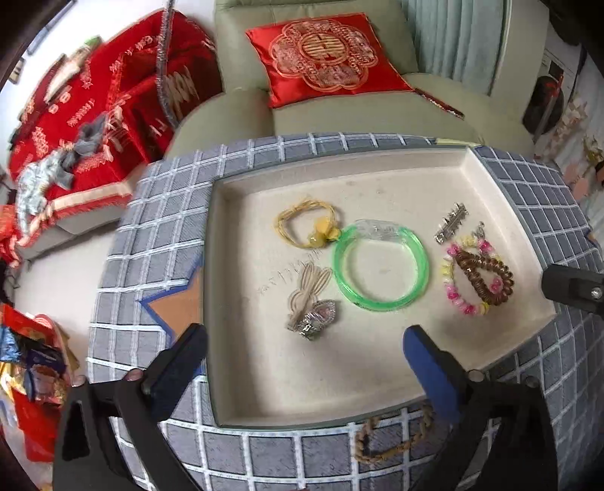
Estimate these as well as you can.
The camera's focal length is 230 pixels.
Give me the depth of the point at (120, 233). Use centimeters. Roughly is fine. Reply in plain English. Close to 23 cm.
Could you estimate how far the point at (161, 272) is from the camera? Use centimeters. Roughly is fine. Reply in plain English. Its depth is about 20 cm.
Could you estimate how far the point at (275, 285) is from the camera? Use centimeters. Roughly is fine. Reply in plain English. The point at (275, 285) sits about 18 cm away.
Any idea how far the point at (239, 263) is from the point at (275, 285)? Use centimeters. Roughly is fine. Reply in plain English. About 4 cm.
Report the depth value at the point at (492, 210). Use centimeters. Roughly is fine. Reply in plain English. Maybe 19 cm.
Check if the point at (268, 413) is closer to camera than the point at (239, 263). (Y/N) Y
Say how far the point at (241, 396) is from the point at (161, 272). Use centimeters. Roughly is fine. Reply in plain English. approx 14 cm
